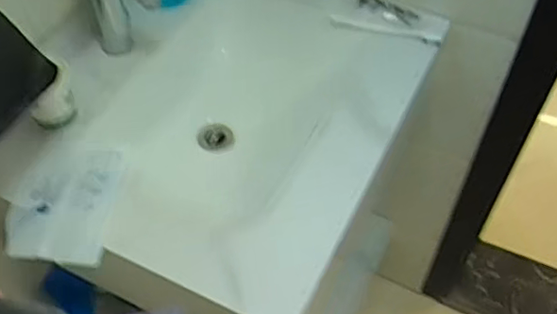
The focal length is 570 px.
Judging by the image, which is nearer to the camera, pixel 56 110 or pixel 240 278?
pixel 240 278

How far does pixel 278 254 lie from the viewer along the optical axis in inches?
26.23

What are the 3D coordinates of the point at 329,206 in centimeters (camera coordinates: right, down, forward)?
(6.2, 6.1, 70.3)

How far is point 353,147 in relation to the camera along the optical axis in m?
0.76

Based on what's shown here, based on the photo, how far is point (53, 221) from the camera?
69.8cm

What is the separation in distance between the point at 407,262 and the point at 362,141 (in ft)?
2.45

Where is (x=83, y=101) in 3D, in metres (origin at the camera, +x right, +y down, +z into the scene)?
(-0.283, -0.080, 0.838)

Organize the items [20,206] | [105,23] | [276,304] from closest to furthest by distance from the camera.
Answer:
[276,304], [20,206], [105,23]

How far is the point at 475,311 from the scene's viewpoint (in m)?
1.53

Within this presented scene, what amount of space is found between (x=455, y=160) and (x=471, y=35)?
29.2cm

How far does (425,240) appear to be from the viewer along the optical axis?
4.481 feet

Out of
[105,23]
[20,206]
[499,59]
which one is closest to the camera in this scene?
[20,206]

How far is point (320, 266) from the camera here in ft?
2.12

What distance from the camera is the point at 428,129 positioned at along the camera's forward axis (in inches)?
44.49

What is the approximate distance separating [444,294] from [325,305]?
481mm

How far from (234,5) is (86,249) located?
51.7cm

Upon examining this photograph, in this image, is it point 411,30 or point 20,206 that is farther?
point 411,30

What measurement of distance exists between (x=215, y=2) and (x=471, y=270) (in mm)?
1102

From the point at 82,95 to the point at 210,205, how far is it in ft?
0.84

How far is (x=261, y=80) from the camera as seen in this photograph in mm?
975

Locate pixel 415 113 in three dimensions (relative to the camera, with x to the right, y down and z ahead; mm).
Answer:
(267, -85, 1114)

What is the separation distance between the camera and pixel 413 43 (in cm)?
91.8

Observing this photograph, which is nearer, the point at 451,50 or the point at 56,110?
the point at 56,110
